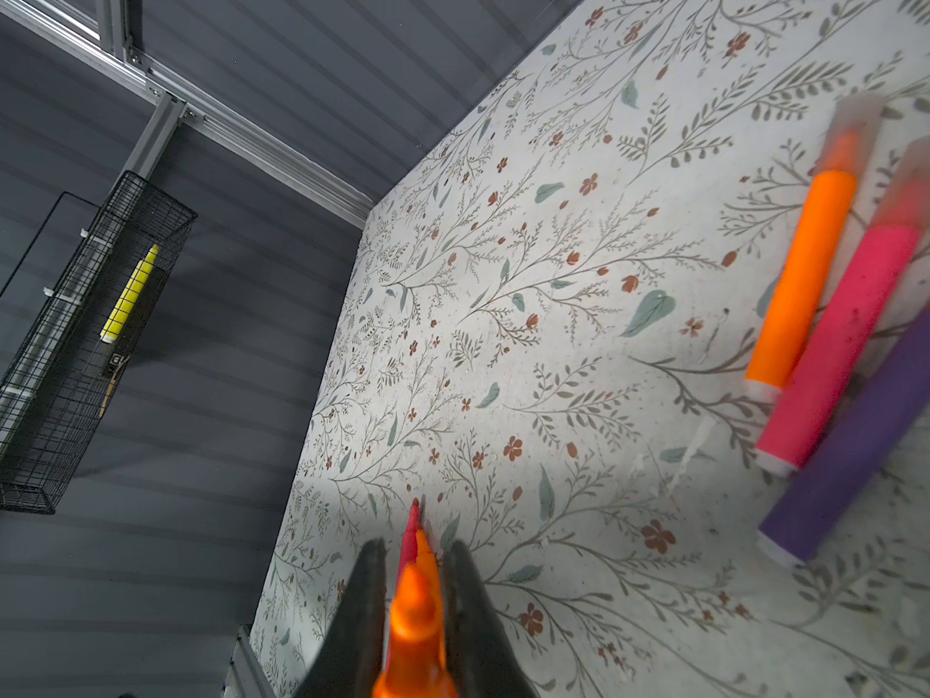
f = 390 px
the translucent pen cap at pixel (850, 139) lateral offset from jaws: 0.19 m to the right.
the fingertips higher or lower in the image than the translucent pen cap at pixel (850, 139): Lower.
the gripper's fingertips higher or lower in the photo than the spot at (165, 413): Lower.
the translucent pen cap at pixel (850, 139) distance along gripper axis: 0.12 m.
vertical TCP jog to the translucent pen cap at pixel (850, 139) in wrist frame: 0.08 m up.
